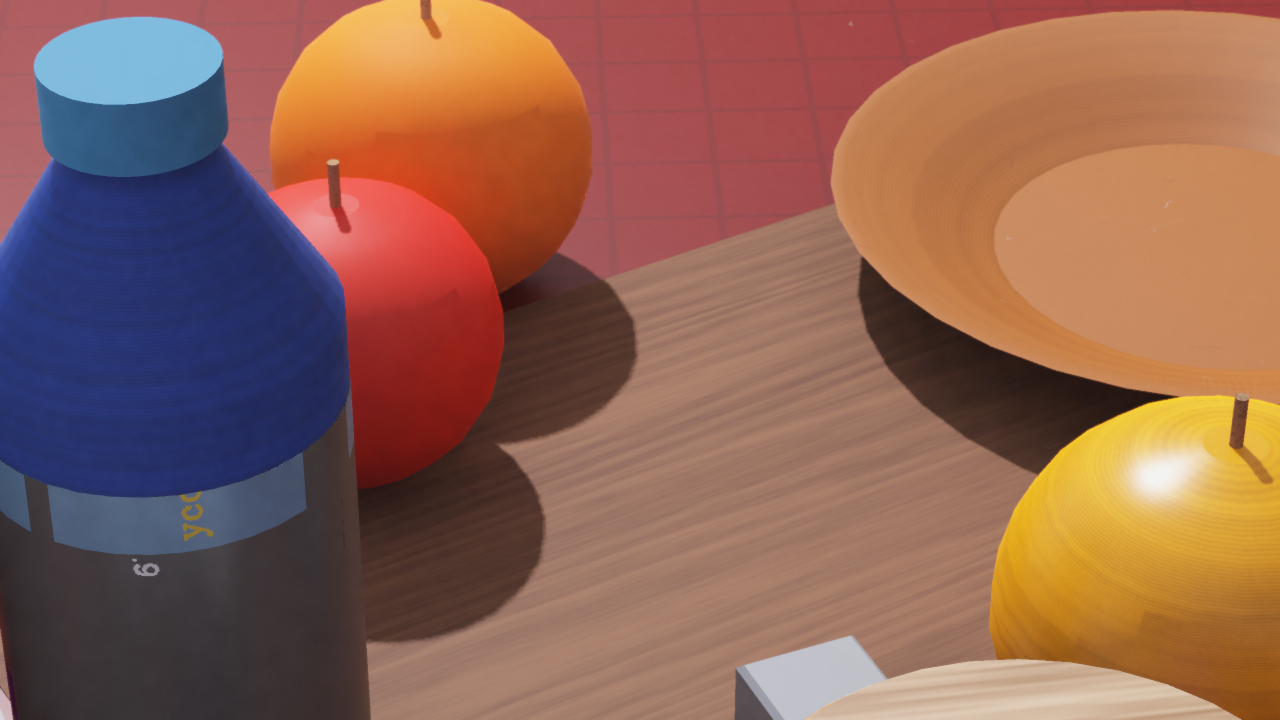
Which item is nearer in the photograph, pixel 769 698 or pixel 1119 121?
pixel 769 698

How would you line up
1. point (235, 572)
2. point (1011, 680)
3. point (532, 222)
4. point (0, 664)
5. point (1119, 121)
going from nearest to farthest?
point (1011, 680), point (235, 572), point (0, 664), point (532, 222), point (1119, 121)

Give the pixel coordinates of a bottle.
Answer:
[170, 412]

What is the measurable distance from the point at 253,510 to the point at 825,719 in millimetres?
157

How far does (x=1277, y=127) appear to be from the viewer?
0.79 meters

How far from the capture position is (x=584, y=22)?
0.86 m

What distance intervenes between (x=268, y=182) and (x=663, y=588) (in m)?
0.19

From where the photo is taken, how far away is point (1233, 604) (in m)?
0.54

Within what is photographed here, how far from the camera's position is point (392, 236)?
2.122 feet

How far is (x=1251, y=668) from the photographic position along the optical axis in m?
0.54

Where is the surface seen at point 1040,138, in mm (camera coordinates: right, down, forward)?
(100, -55, 788)

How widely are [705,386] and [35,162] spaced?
0.20 metres

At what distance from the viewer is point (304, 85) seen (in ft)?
2.32

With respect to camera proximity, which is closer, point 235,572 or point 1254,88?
point 235,572

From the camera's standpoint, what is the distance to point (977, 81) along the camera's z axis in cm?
79.4

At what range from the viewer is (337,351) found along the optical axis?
20.80 inches

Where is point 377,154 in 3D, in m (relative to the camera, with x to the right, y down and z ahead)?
(-0.058, -0.045, 0.694)

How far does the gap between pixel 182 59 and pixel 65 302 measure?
1.70 inches
